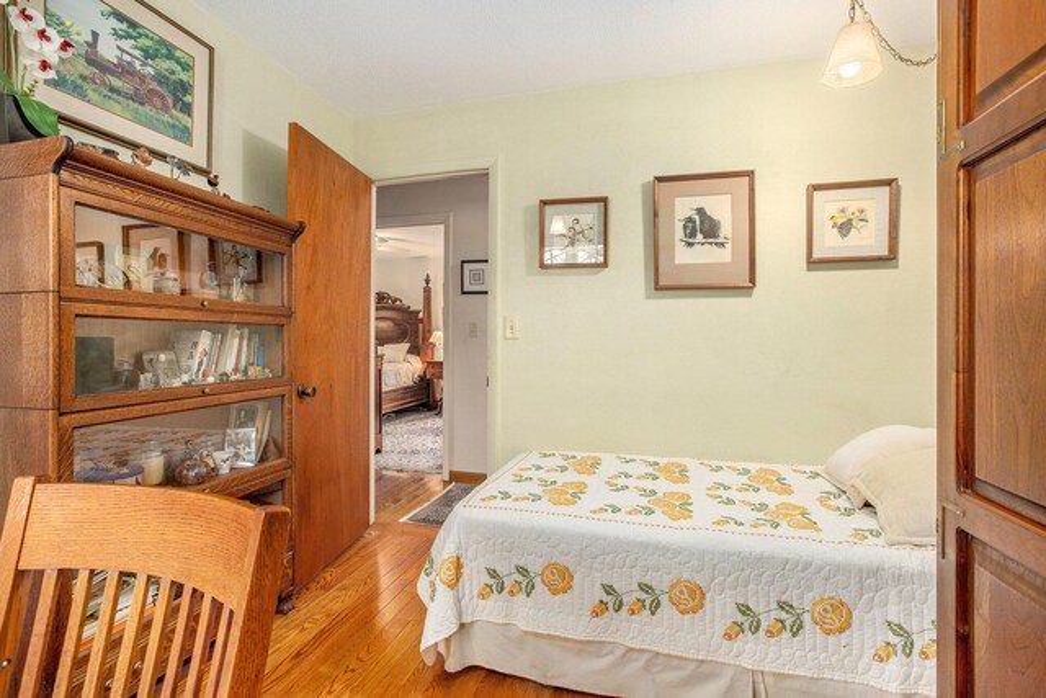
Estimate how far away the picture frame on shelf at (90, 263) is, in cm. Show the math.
Edge pixels: (90, 240), (90, 286)
Physical size ≈ 12.3 cm
Size in the image = 286 − 240 = 46 px
Focal length ≈ 520 px
Distance from the camera = focal length × physical size ÷ size in the image = 520 × 12.3 ÷ 46 = 139.0 cm
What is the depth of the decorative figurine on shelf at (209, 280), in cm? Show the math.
Edge pixels: (208, 261), (209, 297)
Physical size ≈ 12.8 cm
Size in the image = √((209 − 208)² + (297 − 261)²) = 36 px
Distance from the camera = focal length × physical size ÷ size in the image = 520 × 12.8 ÷ 36 = 184.9 cm
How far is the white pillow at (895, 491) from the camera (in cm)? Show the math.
Edge pixels: (897, 453), (897, 545)
Physical size ≈ 27.5 cm
Size in the image = 545 − 453 = 92 px
Distance from the camera = focal length × physical size ÷ size in the image = 520 × 27.5 ÷ 92 = 155.4 cm
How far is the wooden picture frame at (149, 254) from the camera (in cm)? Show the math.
Edge pixels: (122, 251), (186, 251)
Physical size ≈ 20.0 cm
Size in the image = 186 − 122 = 64 px
Distance from the camera = focal length × physical size ÷ size in the image = 520 × 20.0 ÷ 64 = 162.5 cm
